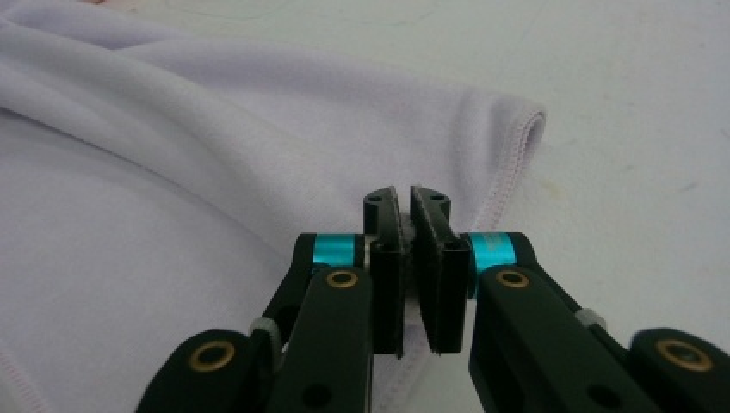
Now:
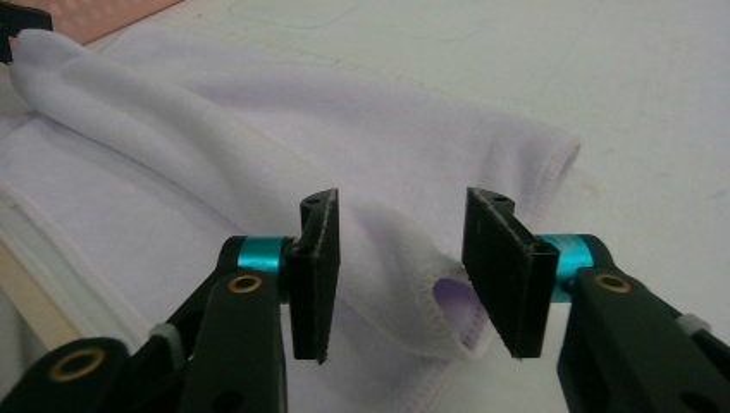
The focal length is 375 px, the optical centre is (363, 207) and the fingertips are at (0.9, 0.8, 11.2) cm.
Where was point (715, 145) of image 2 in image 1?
[685, 129]
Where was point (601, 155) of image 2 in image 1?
[562, 148]
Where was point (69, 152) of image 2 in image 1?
out of view
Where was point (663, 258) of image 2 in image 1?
[629, 266]
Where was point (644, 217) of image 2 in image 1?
[609, 218]
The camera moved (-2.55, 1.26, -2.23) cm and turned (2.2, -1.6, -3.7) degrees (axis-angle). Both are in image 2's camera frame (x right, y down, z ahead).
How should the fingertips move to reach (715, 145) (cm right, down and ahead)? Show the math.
Same point in image 1: (685, 129)
Lens distortion: small
Corrected for the turn = (685, 129) rotated by (-2.2, 1.6, 3.7) degrees = (706, 164)
Disparity in y = 164 − 145 = 19 px
Pixels from centre = 164 − 207 = -43 px
Depth = (focal length × move down − pixels from centre × move ahead) / disparity = (375 × 1.26 − (-43) × (-2.23)) / 19 = (472.5 − 95.89) / 19 = 376.61 / 19 = 19.8 cm
Right of the camera ≈ 18.8 cm
Down from the camera ≈ -3.3 cm
Offset = (right, down, depth) − fingertips = (18.8, -3.3, 19.8) − (0.9, 0.8, 11.2) = (17.9, -4.1, 8.6) cm
Between the fingers? no
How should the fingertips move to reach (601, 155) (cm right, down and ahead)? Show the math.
Same point in image 1: (562, 148)
Lens distortion: small
Corrected for the turn = (562, 148) rotated by (-2.2, 1.6, 3.7) degrees = (578, 175)
Disparity in x = 578 − 601 = -23 px
Pixels from centre = 578 − 363 = 215 px
Depth = (focal length × move right − pixels from centre × move ahead) / disparity = (375 × (-2.55) − 215 × (-2.23)) / (-23) = (-956.25 − (-479.45)) / (-23) = -476.8 / (-23) = 20.7 cm
Right of the camera ≈ 13.3 cm
Down from the camera ≈ -2.9 cm
Offset = (right, down, depth) − fingertips = (13.3, -2.9, 20.7) − (0.9, 0.8, 11.2) = (12.4, -3.7, 9.5) cm
Between the fingers? no
